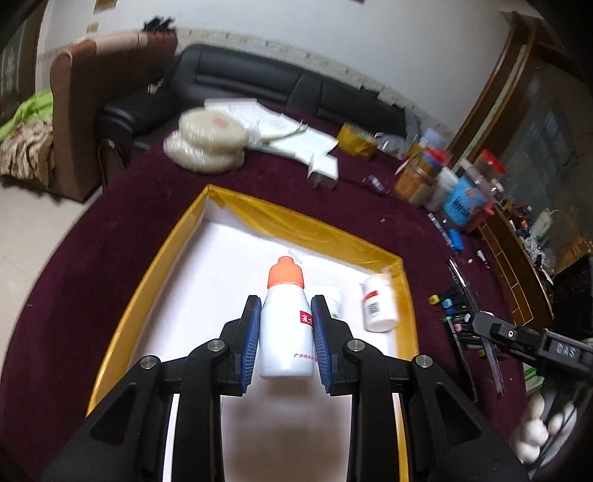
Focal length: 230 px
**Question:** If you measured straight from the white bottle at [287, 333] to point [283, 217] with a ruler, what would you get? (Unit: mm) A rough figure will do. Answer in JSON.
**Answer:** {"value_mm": 153}

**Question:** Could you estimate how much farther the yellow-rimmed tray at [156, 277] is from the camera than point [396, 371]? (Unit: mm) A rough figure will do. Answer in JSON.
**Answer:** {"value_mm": 83}

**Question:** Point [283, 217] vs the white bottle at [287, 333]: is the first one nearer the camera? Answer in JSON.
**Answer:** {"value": false}

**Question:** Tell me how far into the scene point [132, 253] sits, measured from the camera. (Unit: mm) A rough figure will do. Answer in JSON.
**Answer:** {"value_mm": 180}

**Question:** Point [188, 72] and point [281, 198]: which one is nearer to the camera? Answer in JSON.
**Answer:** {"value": "point [281, 198]"}

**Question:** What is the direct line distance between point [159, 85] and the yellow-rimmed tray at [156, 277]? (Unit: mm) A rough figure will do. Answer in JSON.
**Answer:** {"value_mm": 1541}

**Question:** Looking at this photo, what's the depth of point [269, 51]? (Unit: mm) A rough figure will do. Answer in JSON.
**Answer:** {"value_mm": 1153}

